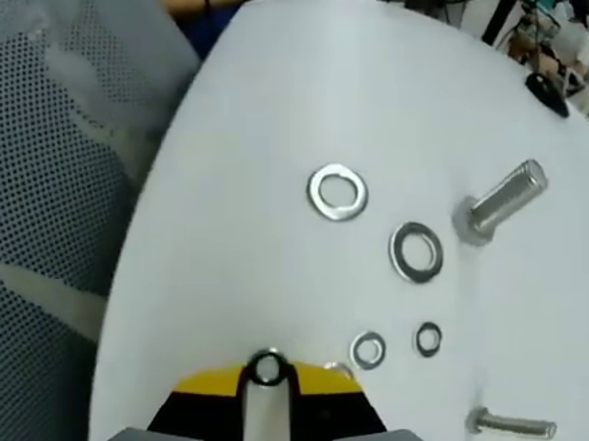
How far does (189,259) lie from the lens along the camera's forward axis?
13.8cm

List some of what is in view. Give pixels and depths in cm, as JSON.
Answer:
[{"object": "small washer", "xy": [267, 371], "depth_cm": 11.7}]

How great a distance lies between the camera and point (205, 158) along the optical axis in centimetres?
16.5

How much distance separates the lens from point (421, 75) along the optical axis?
23.2 centimetres

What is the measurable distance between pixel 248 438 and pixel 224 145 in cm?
16.5

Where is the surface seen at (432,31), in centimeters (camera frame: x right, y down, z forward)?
(20.0, -26.3, 29.7)

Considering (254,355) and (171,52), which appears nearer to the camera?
(254,355)

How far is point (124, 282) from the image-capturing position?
0.421 ft

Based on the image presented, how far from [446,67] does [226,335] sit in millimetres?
329

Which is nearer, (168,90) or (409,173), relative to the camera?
(409,173)

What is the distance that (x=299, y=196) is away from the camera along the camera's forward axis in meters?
0.16

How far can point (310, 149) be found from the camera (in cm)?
17.4

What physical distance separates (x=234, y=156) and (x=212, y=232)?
0.169 ft

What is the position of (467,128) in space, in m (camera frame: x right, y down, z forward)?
(0.153, -0.082, 0.207)

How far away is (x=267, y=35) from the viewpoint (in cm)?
23.6

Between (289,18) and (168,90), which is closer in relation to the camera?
(168,90)

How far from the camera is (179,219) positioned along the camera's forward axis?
147mm

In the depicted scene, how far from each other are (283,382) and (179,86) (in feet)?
0.76
